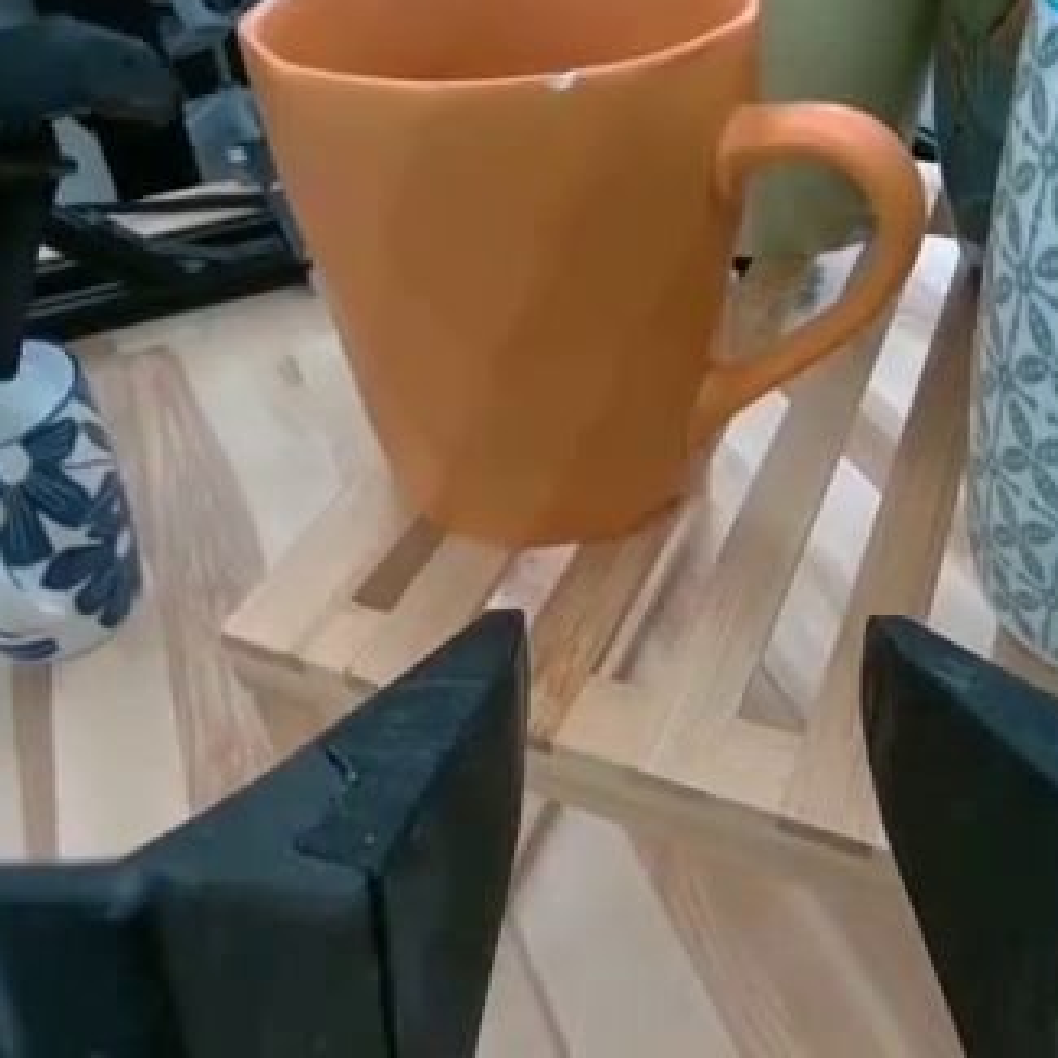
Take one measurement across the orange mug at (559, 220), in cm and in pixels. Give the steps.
True span ≈ 9.9 cm
Edges: (329, 305), (861, 110)
Span in pixels = √((861 - 329)² + (305 - 110)²) = 567 px
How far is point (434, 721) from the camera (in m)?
0.079
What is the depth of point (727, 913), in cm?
34.0
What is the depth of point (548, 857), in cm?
36.1
